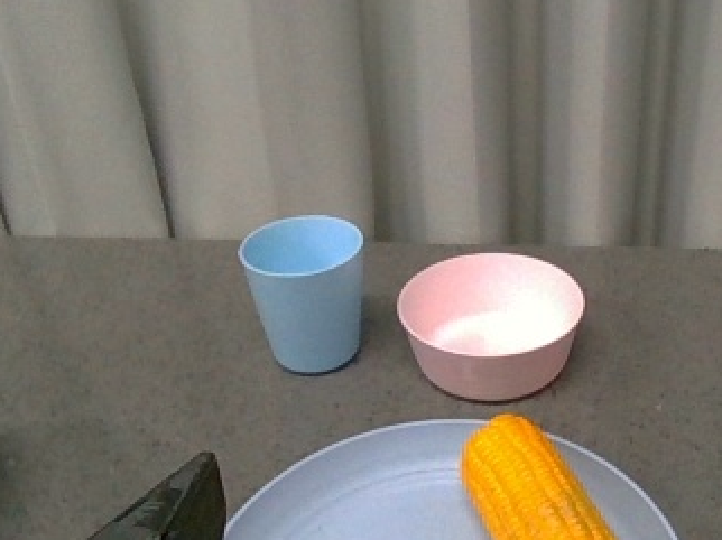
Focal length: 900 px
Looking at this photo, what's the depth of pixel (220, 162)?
about 74.0 cm

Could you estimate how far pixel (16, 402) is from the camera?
about 60.7 cm

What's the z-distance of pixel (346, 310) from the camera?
about 58.0 cm

